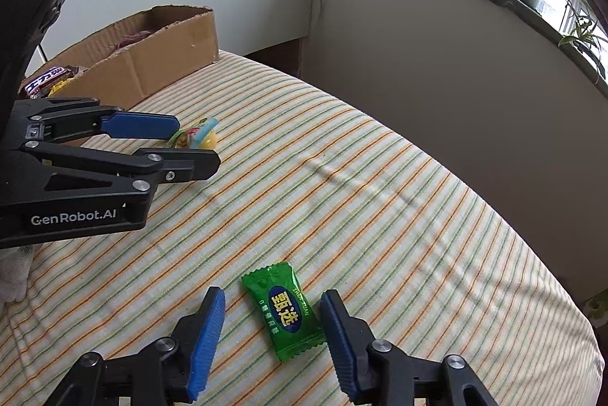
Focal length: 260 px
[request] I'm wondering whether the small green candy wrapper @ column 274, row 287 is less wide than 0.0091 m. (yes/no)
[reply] No.
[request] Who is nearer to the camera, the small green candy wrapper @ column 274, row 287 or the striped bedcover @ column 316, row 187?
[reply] That would be the small green candy wrapper.
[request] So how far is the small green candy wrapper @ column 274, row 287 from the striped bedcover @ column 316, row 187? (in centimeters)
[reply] approx 7 cm
